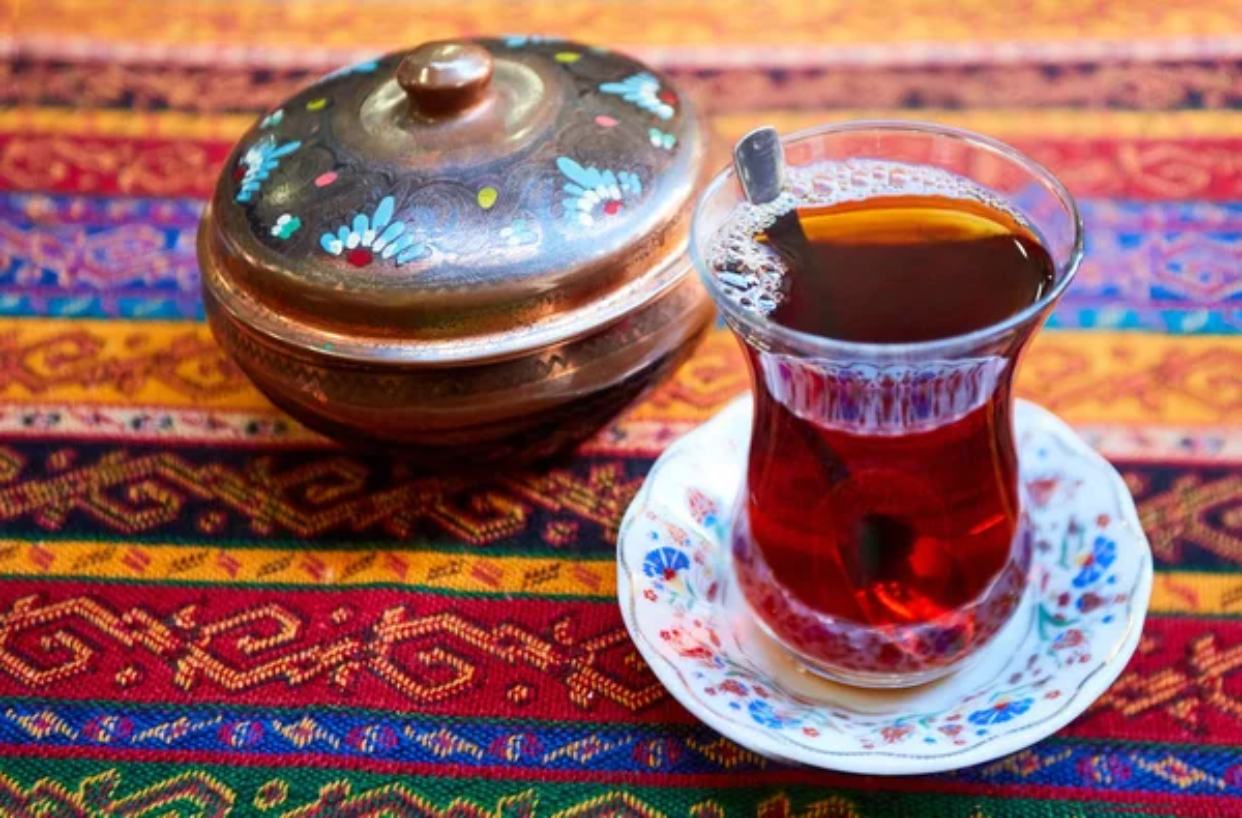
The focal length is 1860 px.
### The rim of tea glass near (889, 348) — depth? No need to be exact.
0.29 m

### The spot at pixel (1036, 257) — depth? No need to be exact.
0.33 m

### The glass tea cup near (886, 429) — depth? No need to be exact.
0.32 m

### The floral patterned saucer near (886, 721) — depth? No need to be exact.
0.33 m

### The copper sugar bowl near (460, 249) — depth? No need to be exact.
0.37 m

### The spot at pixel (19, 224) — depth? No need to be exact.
0.50 m

